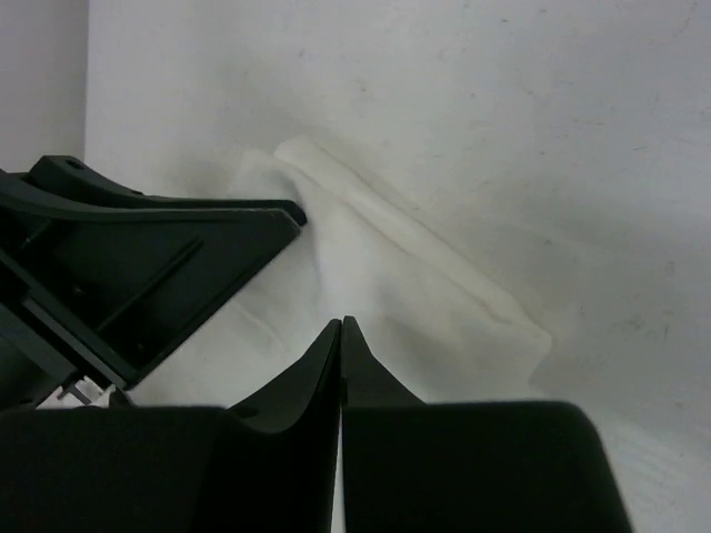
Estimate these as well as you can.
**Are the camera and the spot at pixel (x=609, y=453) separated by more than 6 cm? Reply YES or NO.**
YES

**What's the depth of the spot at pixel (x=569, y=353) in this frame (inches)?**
5.9 in

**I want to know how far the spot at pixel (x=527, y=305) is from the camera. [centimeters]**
15.9 cm

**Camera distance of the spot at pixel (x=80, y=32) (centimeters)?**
52.4 cm

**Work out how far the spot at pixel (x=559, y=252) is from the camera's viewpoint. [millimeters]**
150 mm

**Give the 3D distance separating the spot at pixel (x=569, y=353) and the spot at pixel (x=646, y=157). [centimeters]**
6.7 cm

